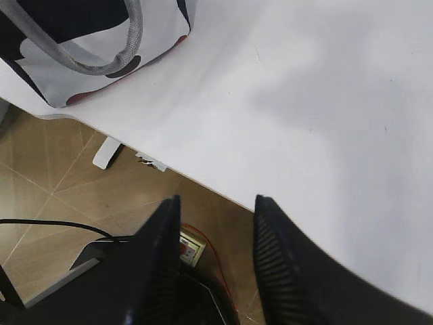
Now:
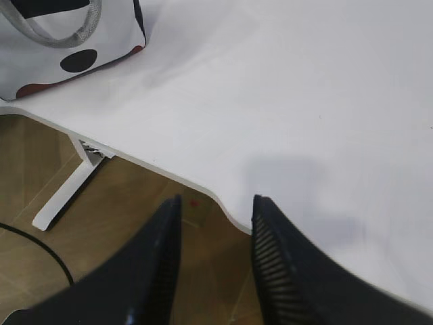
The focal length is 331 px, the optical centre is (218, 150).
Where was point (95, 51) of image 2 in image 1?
[139, 56]
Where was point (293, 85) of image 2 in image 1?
[358, 87]
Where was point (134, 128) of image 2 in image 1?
[182, 143]
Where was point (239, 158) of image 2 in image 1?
[291, 182]
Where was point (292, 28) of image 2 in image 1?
out of view
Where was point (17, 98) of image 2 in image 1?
[67, 105]
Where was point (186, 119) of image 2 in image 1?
[235, 132]
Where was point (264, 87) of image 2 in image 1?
[323, 89]
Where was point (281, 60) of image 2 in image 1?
[346, 51]
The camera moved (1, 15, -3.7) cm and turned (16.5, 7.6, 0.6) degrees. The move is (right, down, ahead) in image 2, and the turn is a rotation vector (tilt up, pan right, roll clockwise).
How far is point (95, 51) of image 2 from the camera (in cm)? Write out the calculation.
In image 1: (139, 56)
Lens distortion: small
Without the rotation = (139, 56) rotated by (-16.5, -7.6, -0.6) degrees = (94, 153)
Shift in y = 153 - 51 = 102 px
Pixels from centre = 153 - 150 = 3 px
Depth = (focal length × move down - pixels from centre × move ahead) / shift = (331 × 15 - 3 × (-3.7)) / 102 = (4965 - (-11.1)) / 102 = 4976.1 / 102 = 48.8 cm
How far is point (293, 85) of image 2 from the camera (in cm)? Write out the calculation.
In image 1: (358, 87)
Lens distortion: small
Without the rotation = (358, 87) rotated by (-16.5, -7.6, -0.6) degrees = (307, 183)
Shift in y = 183 - 85 = 98 px
Pixels from centre = 183 - 150 = 33 px
Depth = (focal length × move down - pixels from centre × move ahead) / shift = (331 × 15 - 33 × (-3.7)) / 98 = (4965 - (-122.1)) / 98 = 5087.1 / 98 = 51.9 cm
